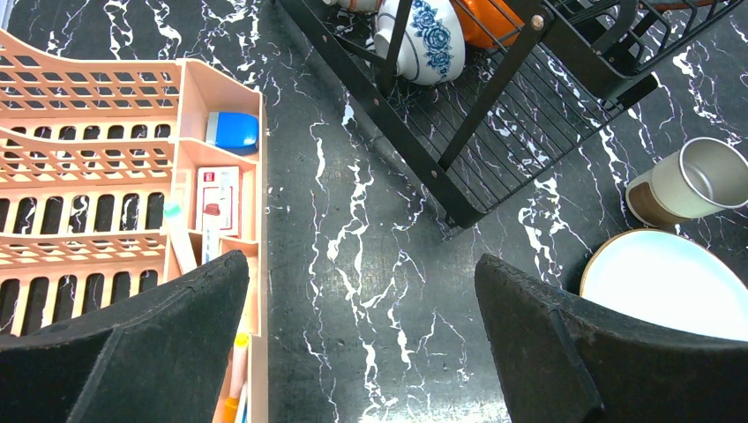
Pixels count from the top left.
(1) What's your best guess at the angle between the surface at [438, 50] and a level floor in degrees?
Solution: 64 deg.
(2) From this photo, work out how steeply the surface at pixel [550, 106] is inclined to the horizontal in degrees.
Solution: 1 deg.
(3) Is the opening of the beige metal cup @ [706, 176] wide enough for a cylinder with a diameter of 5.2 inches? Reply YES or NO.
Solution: NO.
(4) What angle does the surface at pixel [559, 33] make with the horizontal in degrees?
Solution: 87 deg.
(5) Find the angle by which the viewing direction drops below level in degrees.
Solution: 69 deg.
